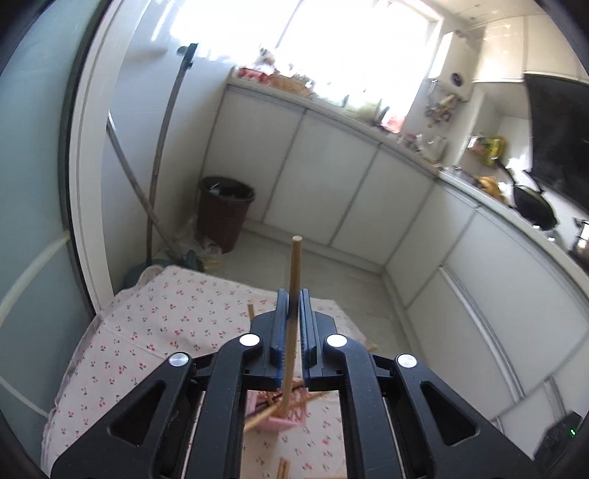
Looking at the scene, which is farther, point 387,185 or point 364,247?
point 364,247

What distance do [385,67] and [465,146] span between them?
2.727 feet

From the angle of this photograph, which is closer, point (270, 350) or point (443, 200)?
point (270, 350)

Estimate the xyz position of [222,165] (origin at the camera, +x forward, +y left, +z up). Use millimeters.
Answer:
(1074, 365, 385)

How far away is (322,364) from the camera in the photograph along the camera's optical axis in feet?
0.235

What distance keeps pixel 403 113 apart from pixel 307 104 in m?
0.964

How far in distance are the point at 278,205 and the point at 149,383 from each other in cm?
116.4

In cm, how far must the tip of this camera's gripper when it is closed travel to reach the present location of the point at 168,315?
38.5

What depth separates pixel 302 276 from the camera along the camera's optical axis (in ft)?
3.733

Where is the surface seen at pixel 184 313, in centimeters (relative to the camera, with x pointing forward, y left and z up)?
(41.7, 22.8, -15.0)

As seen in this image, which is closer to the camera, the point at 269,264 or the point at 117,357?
the point at 117,357

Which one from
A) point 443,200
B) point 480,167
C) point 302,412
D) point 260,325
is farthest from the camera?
point 480,167

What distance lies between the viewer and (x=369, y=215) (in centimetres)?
120.5

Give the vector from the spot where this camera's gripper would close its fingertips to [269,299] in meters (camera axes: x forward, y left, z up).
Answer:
(0.411, 0.060, -0.109)

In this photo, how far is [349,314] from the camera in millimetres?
1021

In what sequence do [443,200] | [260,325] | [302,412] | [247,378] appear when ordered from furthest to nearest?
1. [443,200]
2. [302,412]
3. [260,325]
4. [247,378]

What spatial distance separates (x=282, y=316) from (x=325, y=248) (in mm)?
1238

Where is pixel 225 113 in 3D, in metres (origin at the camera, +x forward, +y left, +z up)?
(0.946, 0.332, 0.617)

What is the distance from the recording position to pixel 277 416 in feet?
0.748

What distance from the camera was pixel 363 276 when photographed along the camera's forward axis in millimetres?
1352

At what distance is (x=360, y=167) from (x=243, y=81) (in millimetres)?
722

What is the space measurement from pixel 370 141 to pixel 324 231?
1.819 feet

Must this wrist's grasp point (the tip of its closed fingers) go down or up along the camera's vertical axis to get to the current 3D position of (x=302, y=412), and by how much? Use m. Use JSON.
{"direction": "down", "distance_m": 0.199}

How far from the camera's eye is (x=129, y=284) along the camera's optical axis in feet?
1.998

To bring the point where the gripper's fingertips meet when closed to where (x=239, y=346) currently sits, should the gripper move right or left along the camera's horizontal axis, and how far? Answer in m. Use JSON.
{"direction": "left", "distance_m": 0.019}

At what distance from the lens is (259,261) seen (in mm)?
1113

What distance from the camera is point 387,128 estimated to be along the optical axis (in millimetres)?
1292
